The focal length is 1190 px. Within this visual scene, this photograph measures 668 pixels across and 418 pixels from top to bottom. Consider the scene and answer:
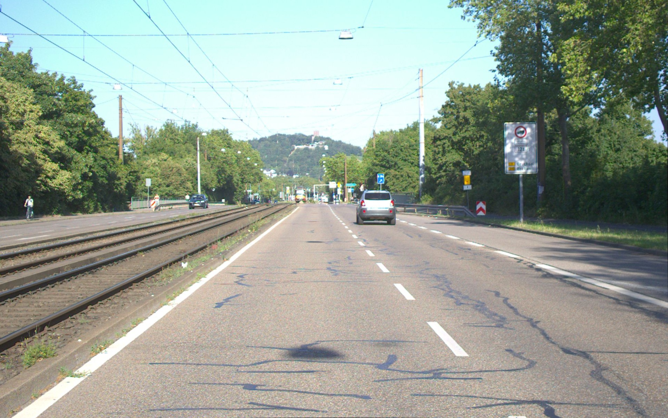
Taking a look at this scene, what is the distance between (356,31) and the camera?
47079 millimetres

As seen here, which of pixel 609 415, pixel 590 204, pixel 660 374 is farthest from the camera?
pixel 590 204

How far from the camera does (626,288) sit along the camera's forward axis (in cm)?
2000

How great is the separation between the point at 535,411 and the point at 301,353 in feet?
11.3

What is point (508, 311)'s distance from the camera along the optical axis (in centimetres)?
1589

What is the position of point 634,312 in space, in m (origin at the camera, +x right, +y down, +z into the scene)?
(4.02, 1.43, 15.84)

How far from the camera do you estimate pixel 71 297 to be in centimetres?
1918

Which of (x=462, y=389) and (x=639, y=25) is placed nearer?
(x=462, y=389)

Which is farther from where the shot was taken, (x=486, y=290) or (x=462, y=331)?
(x=486, y=290)

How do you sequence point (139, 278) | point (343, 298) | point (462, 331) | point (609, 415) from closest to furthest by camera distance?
1. point (609, 415)
2. point (462, 331)
3. point (343, 298)
4. point (139, 278)

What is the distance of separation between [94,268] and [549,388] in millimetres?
17930

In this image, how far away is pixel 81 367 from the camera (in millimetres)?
10270

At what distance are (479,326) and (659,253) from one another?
1887cm

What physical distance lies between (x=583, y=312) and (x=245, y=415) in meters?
8.35

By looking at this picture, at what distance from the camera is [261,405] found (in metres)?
8.71

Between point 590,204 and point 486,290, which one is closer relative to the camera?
point 486,290

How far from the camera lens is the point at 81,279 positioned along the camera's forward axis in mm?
22305

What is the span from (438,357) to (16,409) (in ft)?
14.6

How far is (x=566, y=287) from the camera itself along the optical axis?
20.2 m

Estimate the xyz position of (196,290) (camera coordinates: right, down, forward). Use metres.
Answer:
(-2.11, 1.34, 18.65)

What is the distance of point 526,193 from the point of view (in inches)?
2941

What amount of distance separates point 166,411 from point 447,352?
12.9 feet

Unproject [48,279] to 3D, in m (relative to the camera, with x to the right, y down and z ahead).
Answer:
(-5.30, 1.39, 22.28)
